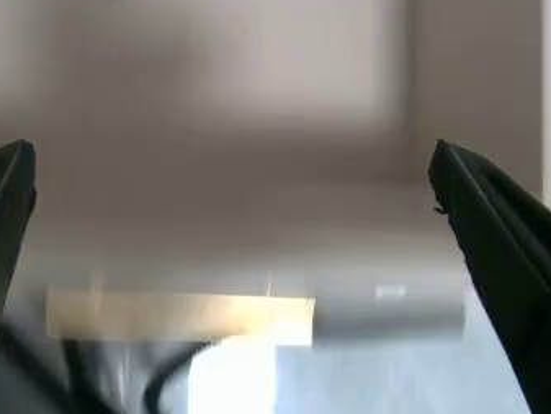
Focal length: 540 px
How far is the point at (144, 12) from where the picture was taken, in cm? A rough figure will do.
37cm

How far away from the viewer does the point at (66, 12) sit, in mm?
357mm

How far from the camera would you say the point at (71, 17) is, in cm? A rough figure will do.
36cm

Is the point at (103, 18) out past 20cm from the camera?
yep

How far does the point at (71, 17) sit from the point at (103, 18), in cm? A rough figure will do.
2cm

